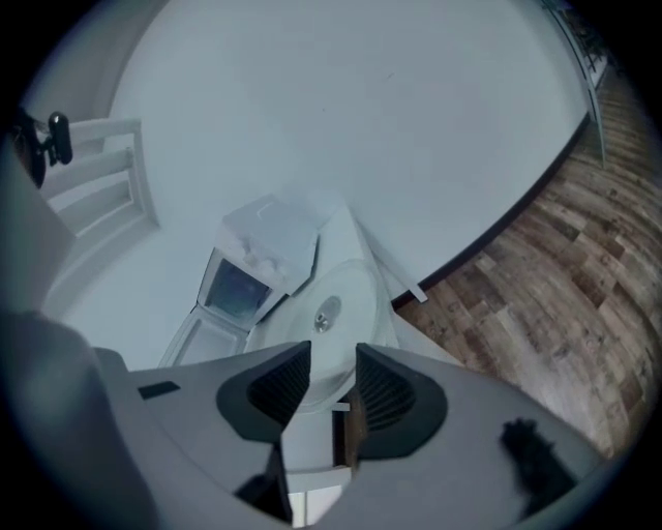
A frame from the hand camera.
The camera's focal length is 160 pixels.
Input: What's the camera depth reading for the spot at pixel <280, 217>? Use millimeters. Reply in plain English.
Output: Looks like 452 millimeters.
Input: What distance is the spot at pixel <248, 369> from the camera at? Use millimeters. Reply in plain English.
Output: Approximately 60 millimeters.
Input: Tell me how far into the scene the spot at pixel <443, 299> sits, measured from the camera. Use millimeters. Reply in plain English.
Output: It's 807 millimeters away.
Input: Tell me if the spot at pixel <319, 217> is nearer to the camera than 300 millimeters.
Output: No
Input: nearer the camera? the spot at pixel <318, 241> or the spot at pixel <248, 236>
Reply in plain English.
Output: Closer: the spot at pixel <248, 236>
